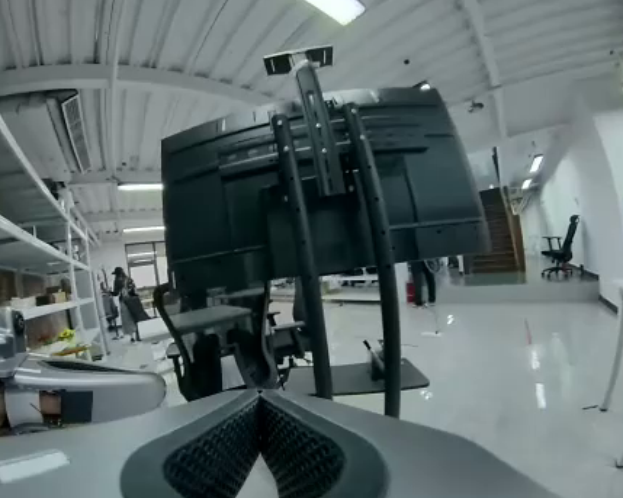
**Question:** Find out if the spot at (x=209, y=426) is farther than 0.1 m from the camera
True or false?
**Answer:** false

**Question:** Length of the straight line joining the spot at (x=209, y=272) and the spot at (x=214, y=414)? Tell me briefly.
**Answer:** Close to 0.678 m.

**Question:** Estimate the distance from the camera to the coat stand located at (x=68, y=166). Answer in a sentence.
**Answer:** I can't tell, because I don't see any coat stand.

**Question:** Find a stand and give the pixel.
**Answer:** (x=378, y=251)

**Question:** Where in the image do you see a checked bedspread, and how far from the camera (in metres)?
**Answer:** I don't see the checked bedspread anywhere in the frame.

